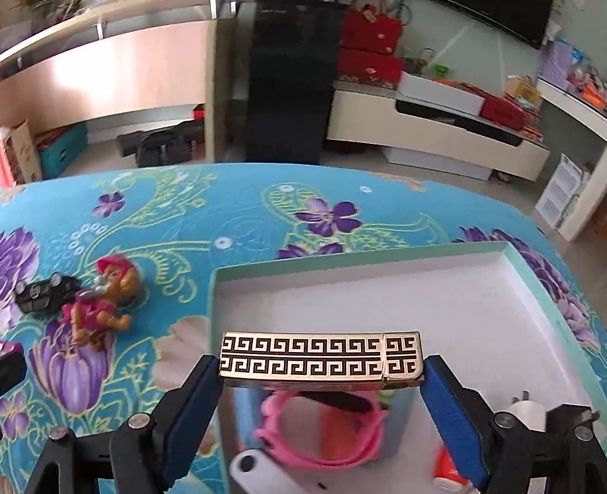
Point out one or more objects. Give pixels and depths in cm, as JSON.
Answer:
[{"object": "box", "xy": [420, 304], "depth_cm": 23.5}, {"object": "gold key-pattern lighter", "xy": [321, 355], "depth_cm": 10.8}]

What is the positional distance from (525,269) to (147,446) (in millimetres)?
327

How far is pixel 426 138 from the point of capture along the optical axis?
1.250 metres

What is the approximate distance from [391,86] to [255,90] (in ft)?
2.100

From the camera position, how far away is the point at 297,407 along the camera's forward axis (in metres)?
0.169

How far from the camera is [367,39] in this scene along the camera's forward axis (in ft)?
3.633

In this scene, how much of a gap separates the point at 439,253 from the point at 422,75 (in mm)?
1389

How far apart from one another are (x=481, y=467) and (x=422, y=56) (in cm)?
171.5

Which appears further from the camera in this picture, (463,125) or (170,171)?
(463,125)

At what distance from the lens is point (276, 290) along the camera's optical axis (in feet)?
0.771

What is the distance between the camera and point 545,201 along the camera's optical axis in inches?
51.48

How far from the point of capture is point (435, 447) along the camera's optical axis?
0.488 feet

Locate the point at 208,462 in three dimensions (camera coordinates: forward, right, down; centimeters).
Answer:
(13.8, -5.8, 12.4)

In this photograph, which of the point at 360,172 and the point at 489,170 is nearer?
the point at 360,172

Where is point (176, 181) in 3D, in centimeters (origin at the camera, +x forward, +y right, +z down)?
(32.9, -14.9, -7.9)

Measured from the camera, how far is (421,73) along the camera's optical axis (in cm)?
132.4

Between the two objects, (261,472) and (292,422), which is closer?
(261,472)

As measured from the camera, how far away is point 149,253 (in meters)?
0.252
